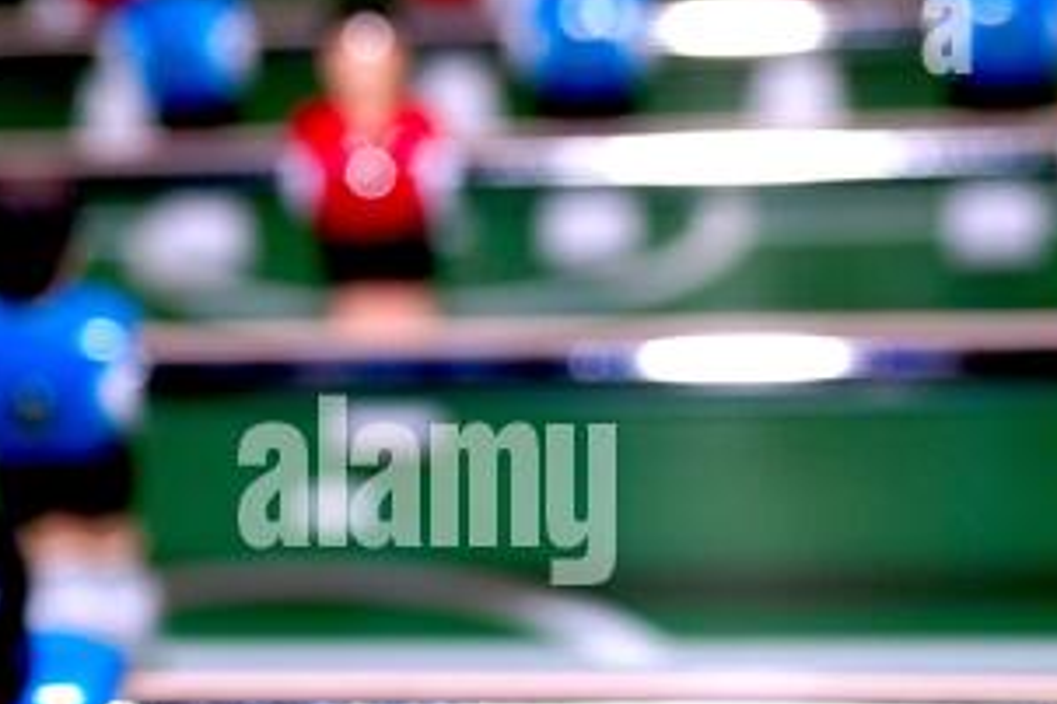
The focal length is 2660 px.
Wider than 0.72 in? I mean the red player figure near (372, 180). Reply YES or NO.
YES
Determine the length of the red player figure near (372, 180). Tell me briefly.
Approximately 3.4 in.
Distance of the blue player figure near (50, 408) from the lens? Tell me briefly.
24.8 in.
